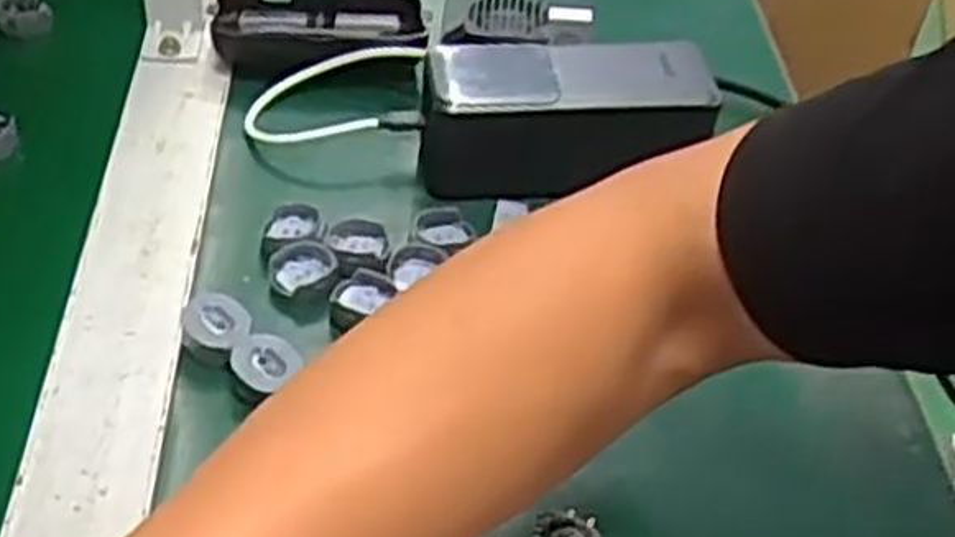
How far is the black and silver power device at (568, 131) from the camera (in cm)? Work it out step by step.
Opposite edges: (420, 112), (721, 106)
True size ≈ 14.0 cm
Size in pixels = √((721 - 420)² + (112 - 106)²) = 301 px
Focal length ≈ 1170 px
Depth = focal length · true size / size in pixels = 1170 · 14.0 / 301 = 54.4 cm
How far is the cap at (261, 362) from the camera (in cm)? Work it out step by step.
Opposite edges: (239, 386), (287, 340)
True size ≈ 2.6 cm
Size in pixels = √((287 - 239)² + (386 - 340)²) = 66 px
Depth = focal length · true size / size in pixels = 1170 · 2.6 / 66 = 46.1 cm
